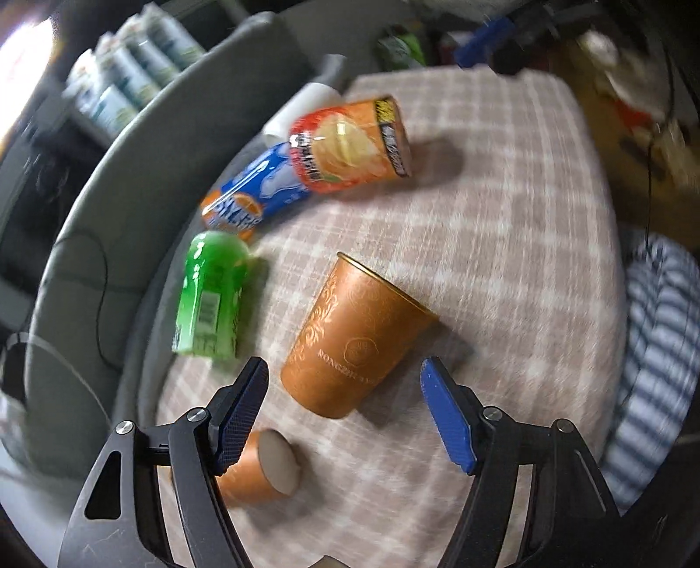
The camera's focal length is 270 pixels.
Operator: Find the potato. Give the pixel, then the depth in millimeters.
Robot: I don't see a potato.
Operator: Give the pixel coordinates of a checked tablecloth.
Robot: column 503, row 227
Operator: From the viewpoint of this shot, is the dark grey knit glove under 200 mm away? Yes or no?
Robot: The camera can't see the dark grey knit glove from here.
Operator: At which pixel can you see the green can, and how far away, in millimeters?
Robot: column 209, row 292, 250 mm
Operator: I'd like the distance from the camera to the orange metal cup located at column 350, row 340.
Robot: About 141 mm.
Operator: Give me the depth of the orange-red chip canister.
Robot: About 237 mm.
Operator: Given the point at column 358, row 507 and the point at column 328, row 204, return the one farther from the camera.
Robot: The point at column 328, row 204.
